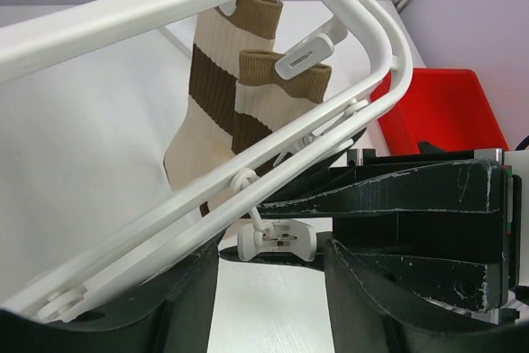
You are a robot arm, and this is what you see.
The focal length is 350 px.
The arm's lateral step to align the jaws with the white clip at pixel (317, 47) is 1.0 in to the right.
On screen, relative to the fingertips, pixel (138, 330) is lower.
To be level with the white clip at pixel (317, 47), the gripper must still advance 4.4 in.
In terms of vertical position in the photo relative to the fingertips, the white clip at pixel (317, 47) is further up.
